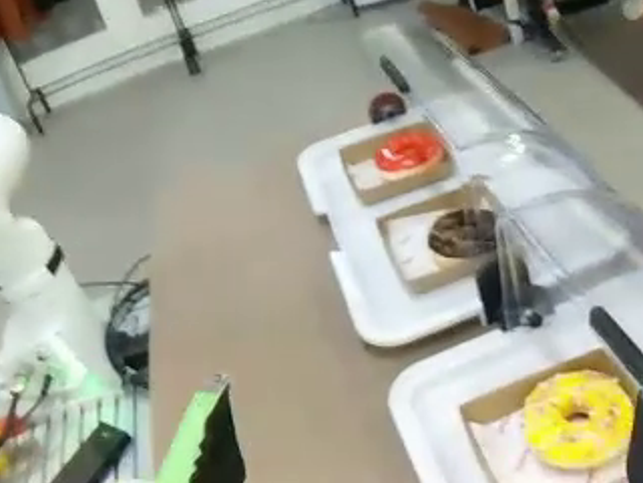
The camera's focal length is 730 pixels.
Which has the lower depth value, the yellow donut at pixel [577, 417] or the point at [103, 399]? It's the yellow donut at pixel [577, 417].
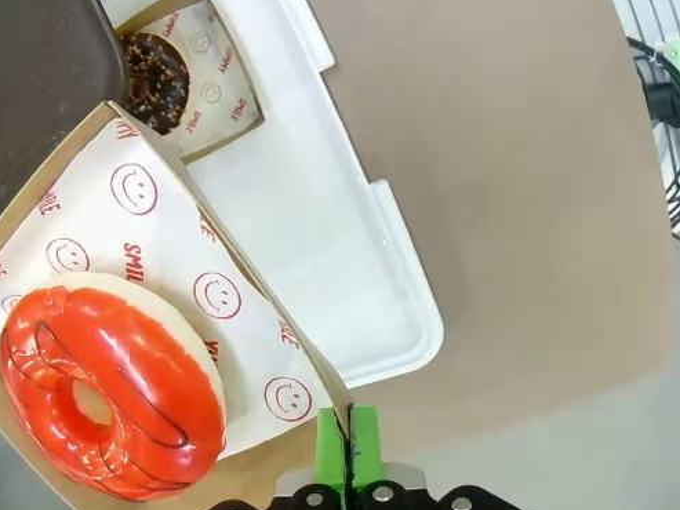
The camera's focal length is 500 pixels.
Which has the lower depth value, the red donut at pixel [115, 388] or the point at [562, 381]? It's the red donut at pixel [115, 388].
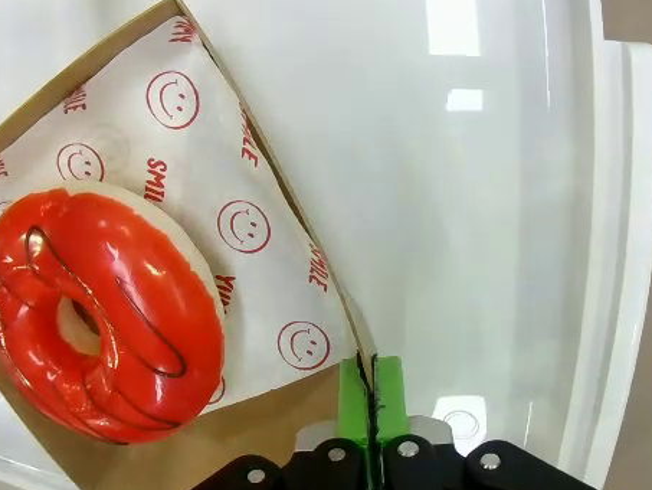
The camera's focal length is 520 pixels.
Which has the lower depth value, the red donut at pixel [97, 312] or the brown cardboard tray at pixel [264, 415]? It's the red donut.
